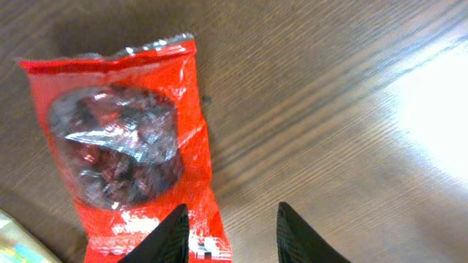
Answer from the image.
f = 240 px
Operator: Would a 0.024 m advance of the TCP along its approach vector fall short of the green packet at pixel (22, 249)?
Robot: yes
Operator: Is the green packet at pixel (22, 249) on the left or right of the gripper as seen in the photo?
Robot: left
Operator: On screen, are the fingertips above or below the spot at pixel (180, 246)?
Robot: above
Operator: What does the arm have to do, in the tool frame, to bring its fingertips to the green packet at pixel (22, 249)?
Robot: left by 0.161 m / down by 0.087 m / forward by 0.051 m
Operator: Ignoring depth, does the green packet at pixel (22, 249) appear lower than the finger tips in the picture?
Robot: yes
